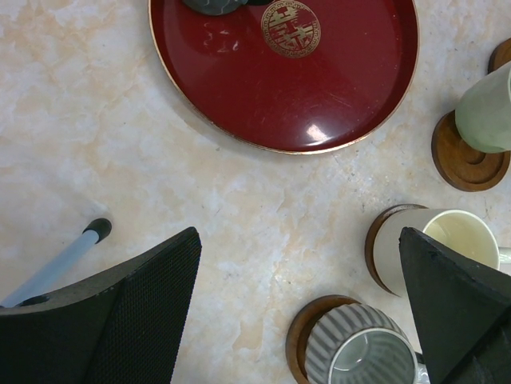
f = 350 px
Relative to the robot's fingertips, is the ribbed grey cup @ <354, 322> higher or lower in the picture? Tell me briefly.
In the picture, the ribbed grey cup @ <354, 322> appears lower than the robot's fingertips.
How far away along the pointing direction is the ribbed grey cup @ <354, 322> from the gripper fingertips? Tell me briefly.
The ribbed grey cup @ <354, 322>: 3.2 cm.
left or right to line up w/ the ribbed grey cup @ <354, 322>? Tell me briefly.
Going by the photo, right.
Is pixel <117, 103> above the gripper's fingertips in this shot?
Yes.
